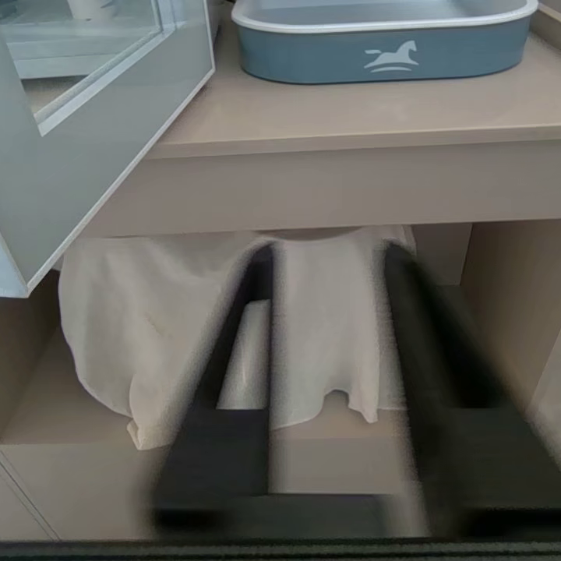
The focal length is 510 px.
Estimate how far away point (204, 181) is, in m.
0.492
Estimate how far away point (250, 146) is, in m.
0.464
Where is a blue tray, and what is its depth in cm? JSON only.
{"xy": [385, 39], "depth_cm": 52.9}
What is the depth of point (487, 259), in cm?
89.6
